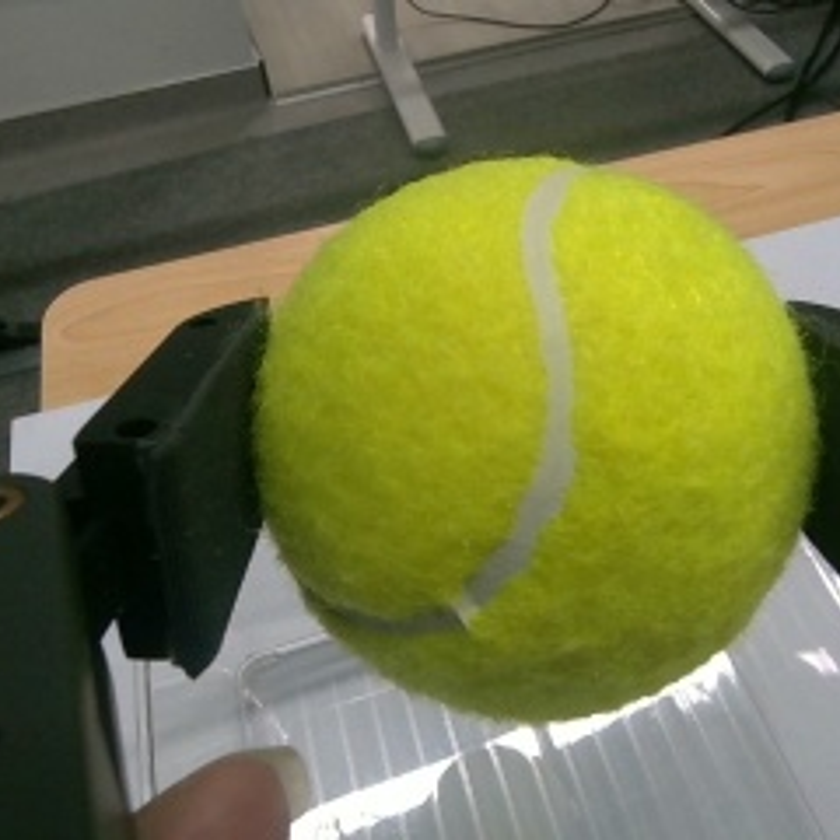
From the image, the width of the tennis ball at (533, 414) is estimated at 6.8 centimetres.
